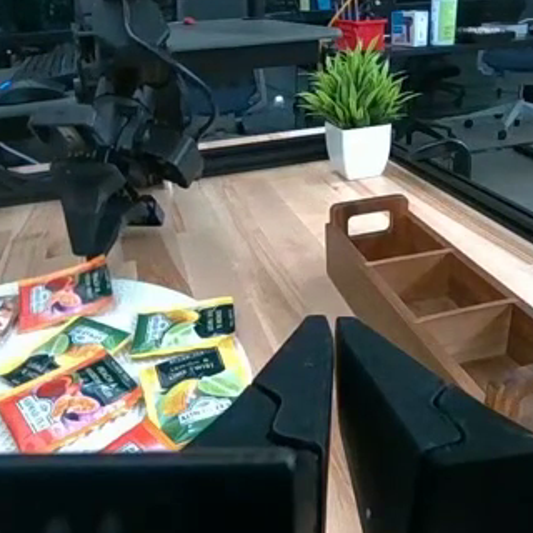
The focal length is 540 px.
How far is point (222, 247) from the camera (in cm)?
53.8
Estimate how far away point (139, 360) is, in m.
0.37
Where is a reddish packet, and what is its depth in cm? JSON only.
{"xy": [69, 293], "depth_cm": 45.4}
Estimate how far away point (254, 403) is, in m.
0.07
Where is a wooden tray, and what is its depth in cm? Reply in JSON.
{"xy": [417, 290], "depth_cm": 40.7}
